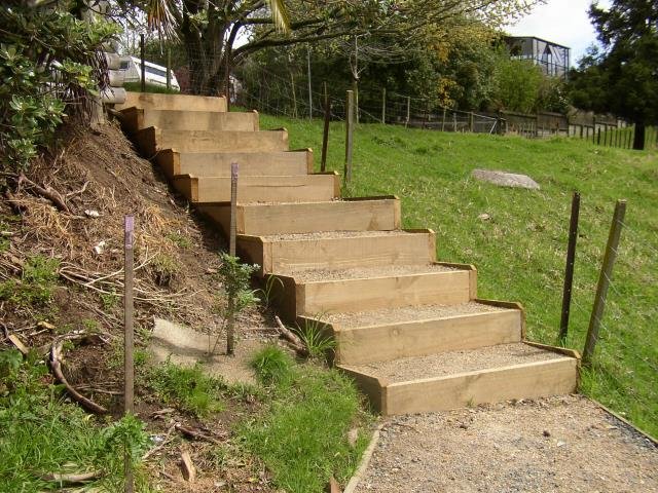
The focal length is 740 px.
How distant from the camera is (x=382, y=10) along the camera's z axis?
33.8 ft

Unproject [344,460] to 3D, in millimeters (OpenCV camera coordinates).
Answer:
(87, 1168, 4016)

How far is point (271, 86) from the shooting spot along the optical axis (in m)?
17.0

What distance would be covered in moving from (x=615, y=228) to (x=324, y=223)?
2.44 meters

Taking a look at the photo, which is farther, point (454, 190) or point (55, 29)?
point (454, 190)

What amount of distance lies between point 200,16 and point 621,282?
5621mm

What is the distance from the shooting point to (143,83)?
33.0ft

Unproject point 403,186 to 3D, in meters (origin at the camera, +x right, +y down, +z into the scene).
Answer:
(1.01, -0.82, 10.01)

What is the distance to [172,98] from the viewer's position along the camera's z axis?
8289 mm

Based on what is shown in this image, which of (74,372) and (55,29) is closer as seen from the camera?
(74,372)

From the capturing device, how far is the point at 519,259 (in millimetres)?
8328

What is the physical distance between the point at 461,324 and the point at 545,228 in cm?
474

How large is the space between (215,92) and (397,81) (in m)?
14.8

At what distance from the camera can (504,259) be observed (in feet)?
26.9

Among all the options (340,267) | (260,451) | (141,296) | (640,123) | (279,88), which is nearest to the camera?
(260,451)

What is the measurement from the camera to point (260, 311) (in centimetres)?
547

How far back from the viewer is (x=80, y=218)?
524 cm

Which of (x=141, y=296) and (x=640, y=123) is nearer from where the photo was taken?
(x=141, y=296)

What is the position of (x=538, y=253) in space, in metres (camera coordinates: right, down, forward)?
(2.44, 0.08, 8.59)

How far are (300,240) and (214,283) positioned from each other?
80 cm

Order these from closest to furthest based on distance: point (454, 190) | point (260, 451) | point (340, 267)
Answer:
point (260, 451), point (340, 267), point (454, 190)

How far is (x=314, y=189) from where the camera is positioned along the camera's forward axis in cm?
730

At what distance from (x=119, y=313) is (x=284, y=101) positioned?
13243 millimetres
